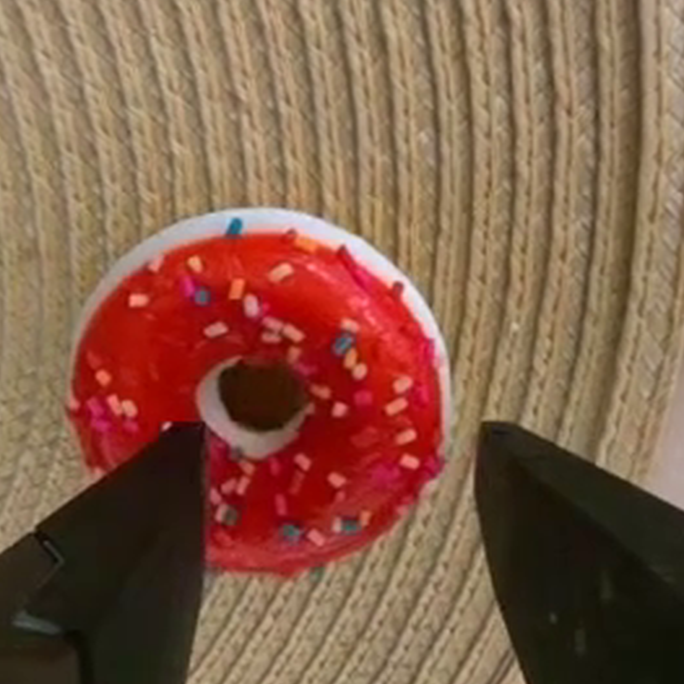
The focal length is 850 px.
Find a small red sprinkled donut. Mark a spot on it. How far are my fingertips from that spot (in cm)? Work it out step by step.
Where the fingertips would meet: at (360, 467), depth ≈ 10.9 cm
Small red sprinkled donut: at (258, 328), depth ≈ 10.4 cm
Forward = object depth − fingertip depth = 10.4 − 10.9 = -0.5 cm
Right of the fingertips ≈ -1.3 cm
Down from the fingertips ≈ -1.8 cm
Total distance = √(forward² + right² + down²) = √((-0.5)² + (-1.3)² + (-1.8)²) = 2.3 cm
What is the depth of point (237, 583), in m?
0.13
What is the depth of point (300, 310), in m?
0.10
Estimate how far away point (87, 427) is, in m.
0.11
